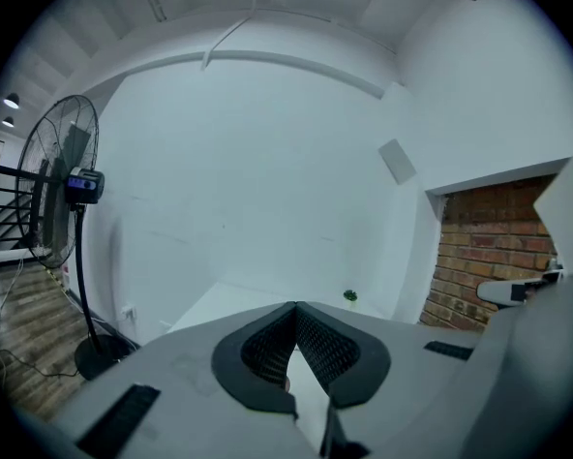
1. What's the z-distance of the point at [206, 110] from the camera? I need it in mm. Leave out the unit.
610
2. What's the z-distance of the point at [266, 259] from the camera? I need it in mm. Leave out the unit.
628
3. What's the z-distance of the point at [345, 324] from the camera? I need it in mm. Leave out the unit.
71
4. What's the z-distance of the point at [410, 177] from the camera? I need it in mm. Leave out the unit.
589
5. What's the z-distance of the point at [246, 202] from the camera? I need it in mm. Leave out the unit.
625
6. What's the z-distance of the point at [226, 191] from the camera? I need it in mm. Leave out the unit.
618
